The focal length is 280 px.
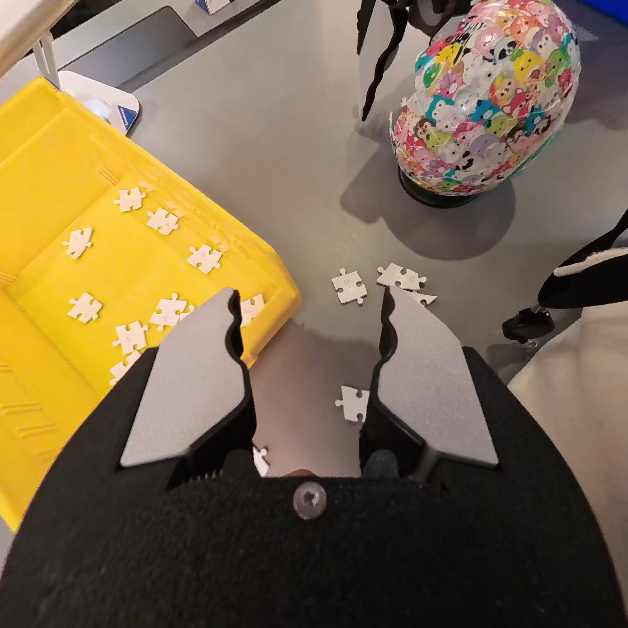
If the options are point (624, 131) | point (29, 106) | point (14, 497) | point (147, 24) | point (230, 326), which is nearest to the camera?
point (230, 326)

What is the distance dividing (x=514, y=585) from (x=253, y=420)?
59 millimetres

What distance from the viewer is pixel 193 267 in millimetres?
292

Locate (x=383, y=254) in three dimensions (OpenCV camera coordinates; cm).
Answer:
(7.0, -6.0, 27.7)

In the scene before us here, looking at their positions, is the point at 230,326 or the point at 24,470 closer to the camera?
the point at 230,326

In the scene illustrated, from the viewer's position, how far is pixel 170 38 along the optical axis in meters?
0.38

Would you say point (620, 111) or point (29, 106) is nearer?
point (29, 106)

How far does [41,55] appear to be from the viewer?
0.30 meters

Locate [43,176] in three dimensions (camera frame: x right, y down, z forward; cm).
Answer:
(-27.1, -13.8, 27.4)

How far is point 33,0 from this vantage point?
21.6 centimetres

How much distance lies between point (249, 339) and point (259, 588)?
0.618 ft

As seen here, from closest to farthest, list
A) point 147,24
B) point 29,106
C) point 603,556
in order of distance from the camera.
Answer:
1. point 603,556
2. point 29,106
3. point 147,24

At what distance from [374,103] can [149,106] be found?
28.9 centimetres

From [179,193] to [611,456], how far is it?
34.1cm

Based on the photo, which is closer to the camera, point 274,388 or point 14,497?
point 14,497

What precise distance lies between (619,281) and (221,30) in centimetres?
52.5

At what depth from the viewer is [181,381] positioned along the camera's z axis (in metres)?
0.08

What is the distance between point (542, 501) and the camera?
53mm

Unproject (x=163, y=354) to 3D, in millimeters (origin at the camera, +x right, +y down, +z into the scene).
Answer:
(-47, 13, 86)

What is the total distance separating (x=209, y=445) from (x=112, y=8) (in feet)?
2.16

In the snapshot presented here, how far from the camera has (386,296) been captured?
11.8cm

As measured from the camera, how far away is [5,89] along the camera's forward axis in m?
0.39

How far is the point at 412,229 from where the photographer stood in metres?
0.28
